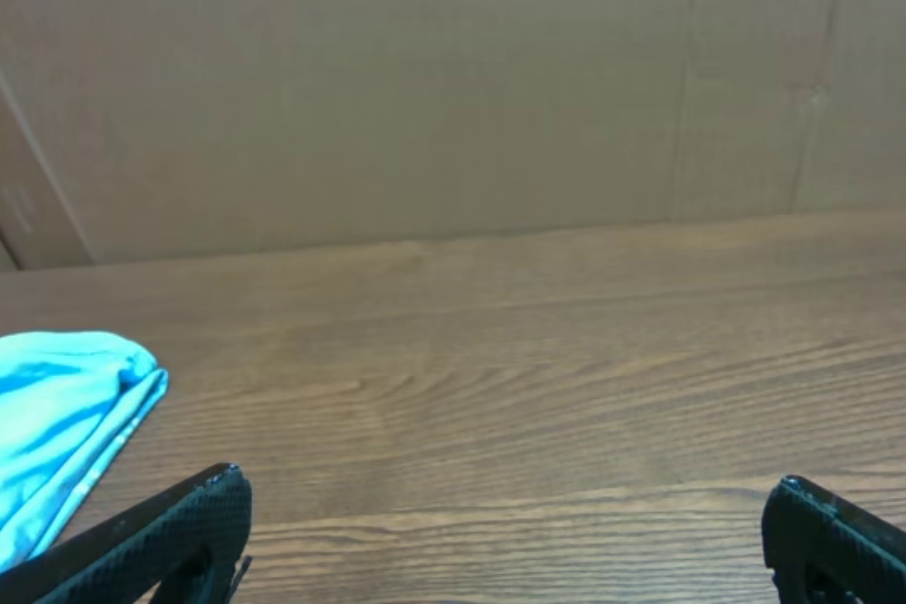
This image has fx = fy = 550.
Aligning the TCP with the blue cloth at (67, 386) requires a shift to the left.
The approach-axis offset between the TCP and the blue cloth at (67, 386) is 221 millimeters.
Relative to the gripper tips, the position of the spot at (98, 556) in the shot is lower.
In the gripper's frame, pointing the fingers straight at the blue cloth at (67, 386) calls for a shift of 290 millimeters to the left and 131 millimeters down.
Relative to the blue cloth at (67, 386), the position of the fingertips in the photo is lower.
